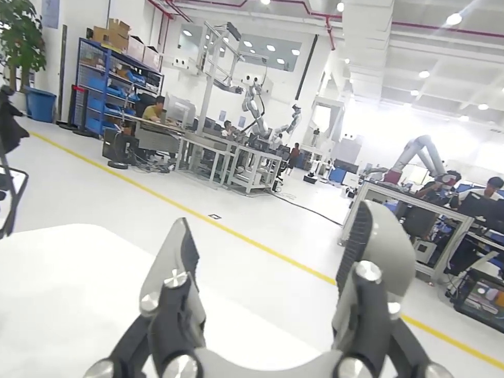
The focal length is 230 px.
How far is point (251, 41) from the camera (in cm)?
588.8
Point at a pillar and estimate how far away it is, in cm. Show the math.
Pixel: (366, 21)
Edge pixels: (342, 24), (390, 30)
Size in the image = √((390 - 342)² + (30 - 24)²) = 48 px
Actual size ≈ 85.6 cm
Depth = focal length × actual size / size in the image = 230 × 85.6 / 48 = 410.2 cm
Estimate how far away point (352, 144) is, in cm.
605.8
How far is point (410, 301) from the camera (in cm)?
220.6
